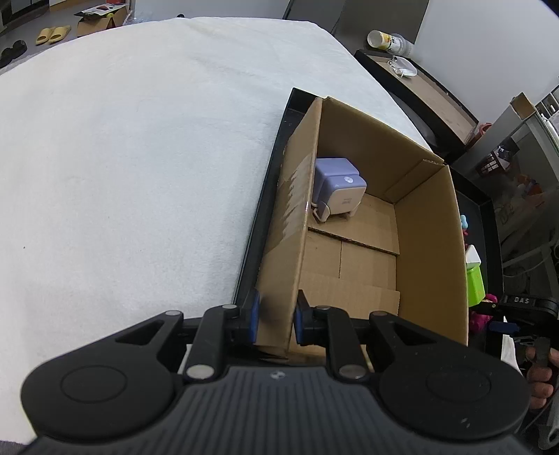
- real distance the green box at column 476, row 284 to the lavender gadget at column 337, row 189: 221 millimetres.
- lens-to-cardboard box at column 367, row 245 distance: 254 millimetres.
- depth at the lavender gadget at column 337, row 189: 218 millimetres.
